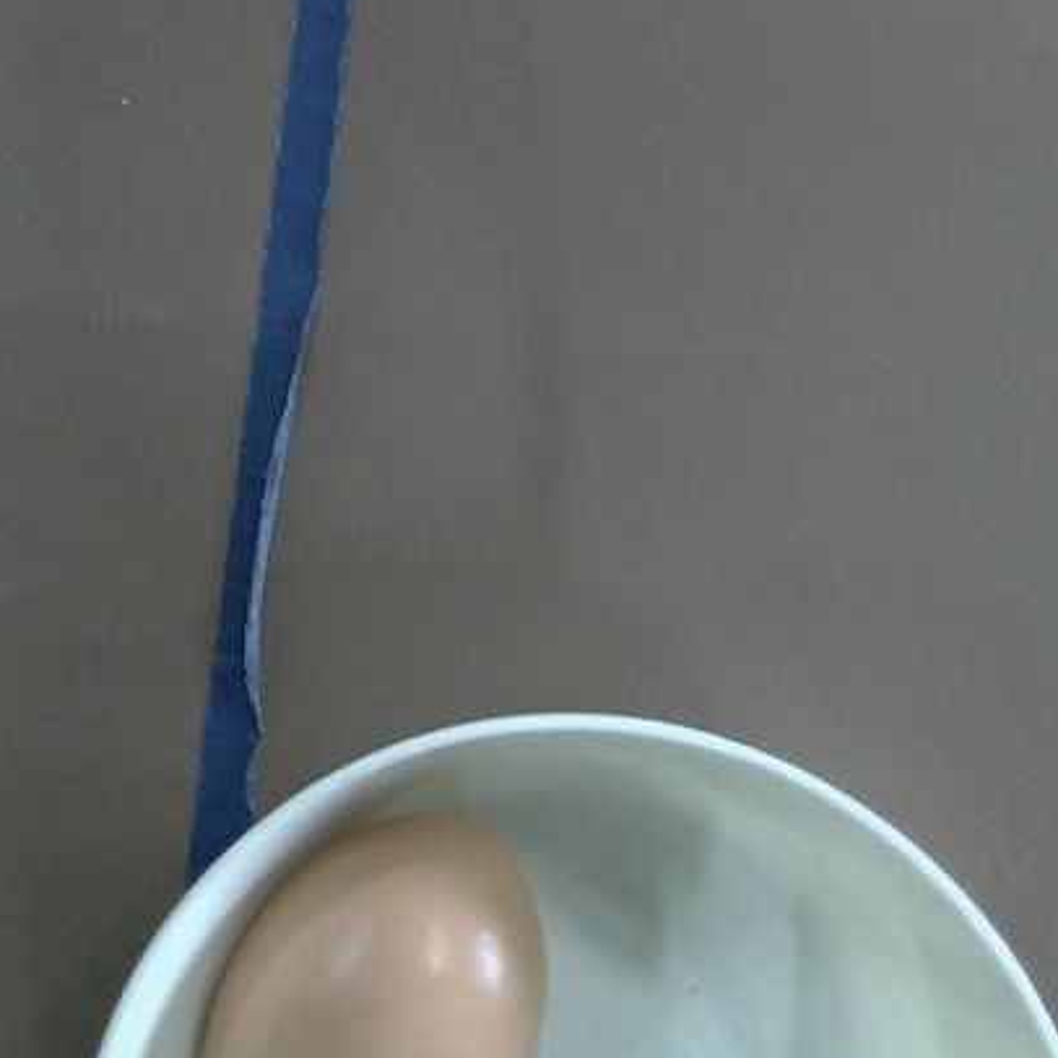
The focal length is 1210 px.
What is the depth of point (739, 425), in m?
0.196
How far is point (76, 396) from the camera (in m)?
0.206
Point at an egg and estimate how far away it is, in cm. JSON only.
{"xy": [393, 963], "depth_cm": 15.9}
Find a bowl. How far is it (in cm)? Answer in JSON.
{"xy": [752, 931], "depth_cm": 17.7}
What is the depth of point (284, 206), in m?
0.205
